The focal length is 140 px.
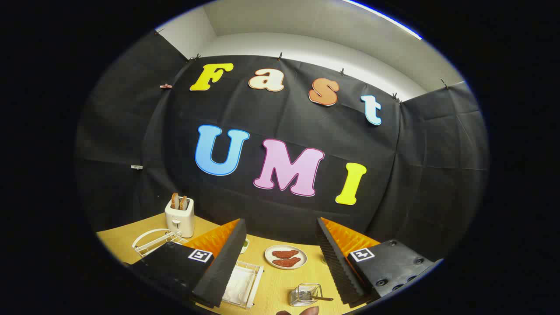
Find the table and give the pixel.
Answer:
[280, 284]

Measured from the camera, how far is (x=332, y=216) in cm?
78.4

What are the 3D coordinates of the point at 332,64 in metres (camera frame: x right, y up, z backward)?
(0.369, 0.857, -0.794)

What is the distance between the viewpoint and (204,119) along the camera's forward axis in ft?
2.39

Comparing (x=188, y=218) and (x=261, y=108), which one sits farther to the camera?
(x=261, y=108)

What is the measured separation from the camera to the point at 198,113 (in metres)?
0.72

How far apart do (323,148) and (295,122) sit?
0.23m

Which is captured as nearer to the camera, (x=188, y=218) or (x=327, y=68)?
(x=188, y=218)

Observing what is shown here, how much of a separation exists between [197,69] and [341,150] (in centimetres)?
124.2

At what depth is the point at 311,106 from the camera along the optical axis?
76.2cm

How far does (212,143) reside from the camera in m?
0.73

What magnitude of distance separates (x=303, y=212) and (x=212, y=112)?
2.814 feet

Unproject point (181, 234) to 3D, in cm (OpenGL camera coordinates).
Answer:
(-44.5, -35.6, -42.4)

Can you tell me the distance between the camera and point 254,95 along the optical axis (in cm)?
73.8

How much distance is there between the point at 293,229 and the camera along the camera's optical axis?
0.76 m

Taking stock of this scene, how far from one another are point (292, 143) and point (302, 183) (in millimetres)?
256

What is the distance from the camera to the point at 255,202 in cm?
75.2

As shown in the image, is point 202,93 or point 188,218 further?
point 202,93

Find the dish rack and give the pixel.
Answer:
(256, 282)
